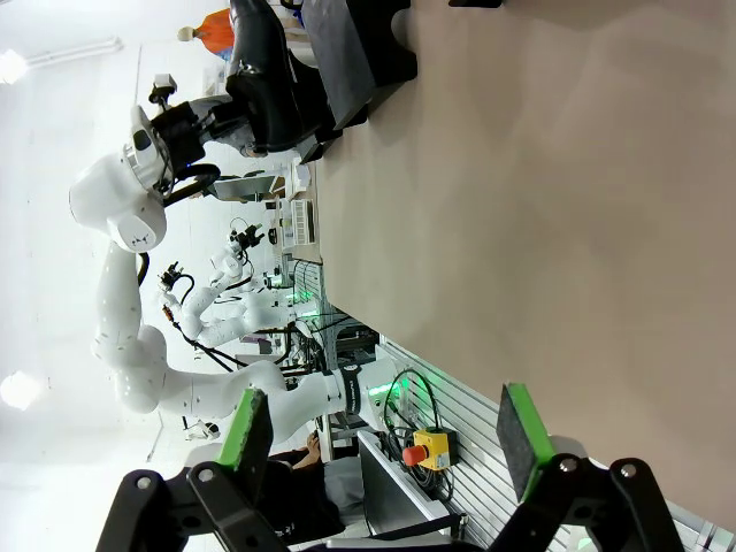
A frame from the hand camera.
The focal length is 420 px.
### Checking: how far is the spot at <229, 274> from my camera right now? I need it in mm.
2164 mm

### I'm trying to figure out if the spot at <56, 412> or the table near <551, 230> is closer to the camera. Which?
the table near <551, 230>

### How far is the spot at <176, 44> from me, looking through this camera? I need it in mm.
4804 mm

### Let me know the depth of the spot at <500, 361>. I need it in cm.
39.7 cm

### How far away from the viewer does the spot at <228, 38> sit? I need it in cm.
353.1 cm

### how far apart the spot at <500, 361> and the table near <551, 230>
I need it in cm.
14.8 cm

